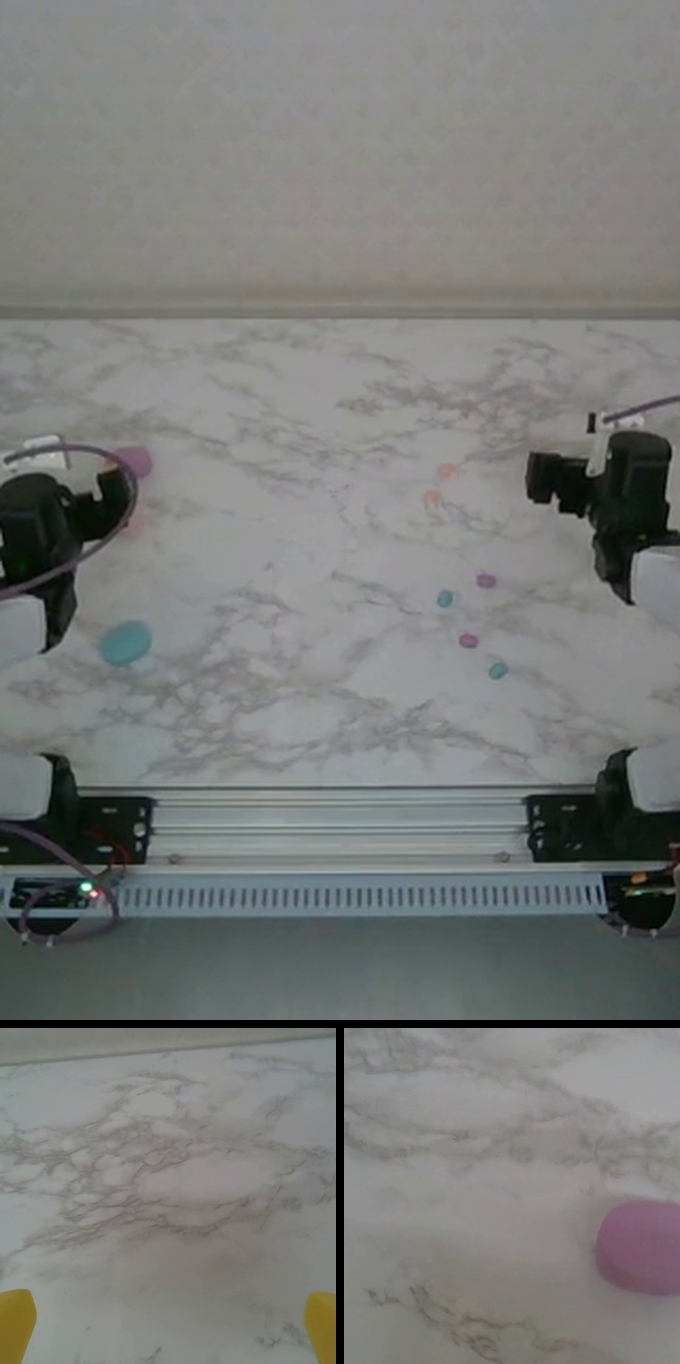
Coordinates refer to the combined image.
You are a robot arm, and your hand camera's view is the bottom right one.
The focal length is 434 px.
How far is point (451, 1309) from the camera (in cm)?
19.7
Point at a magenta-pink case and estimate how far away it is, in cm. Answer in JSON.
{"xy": [661, 1247], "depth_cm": 19.4}
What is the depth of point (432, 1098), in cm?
27.7
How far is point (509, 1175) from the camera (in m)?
0.24
